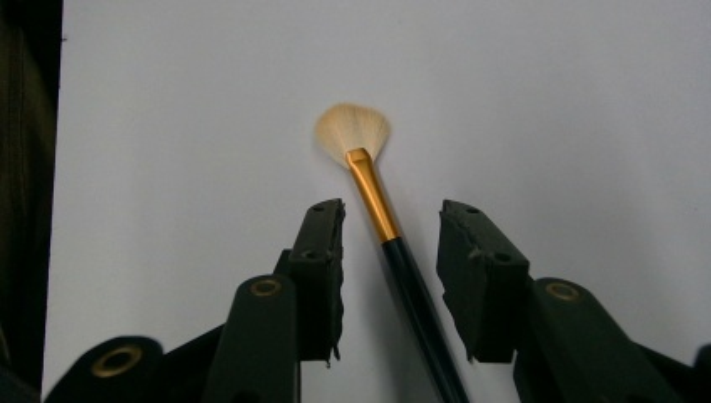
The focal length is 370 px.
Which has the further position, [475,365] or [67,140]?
[67,140]

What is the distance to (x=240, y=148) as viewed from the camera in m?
0.145

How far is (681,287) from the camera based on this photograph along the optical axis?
0.113m

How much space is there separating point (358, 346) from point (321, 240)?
0.186ft

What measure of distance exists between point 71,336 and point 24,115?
224mm

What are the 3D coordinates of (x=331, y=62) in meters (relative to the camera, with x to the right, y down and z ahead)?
(-0.010, -0.058, 0.152)

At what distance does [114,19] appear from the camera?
0.567 feet

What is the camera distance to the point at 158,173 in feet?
0.479

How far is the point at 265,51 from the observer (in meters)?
0.158

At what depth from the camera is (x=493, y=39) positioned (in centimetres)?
14.7

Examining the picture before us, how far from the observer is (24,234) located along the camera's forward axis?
9.59 inches

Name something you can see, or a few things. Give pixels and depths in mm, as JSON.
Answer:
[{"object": "fan brush", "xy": [379, 217], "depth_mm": 124}]

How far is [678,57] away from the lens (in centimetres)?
13.6

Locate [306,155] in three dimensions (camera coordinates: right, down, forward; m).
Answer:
(-0.019, -0.018, 0.141)

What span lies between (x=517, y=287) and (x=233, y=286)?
0.096m

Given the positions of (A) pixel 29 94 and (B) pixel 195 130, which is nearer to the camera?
(B) pixel 195 130

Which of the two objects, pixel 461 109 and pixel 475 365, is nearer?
pixel 475 365
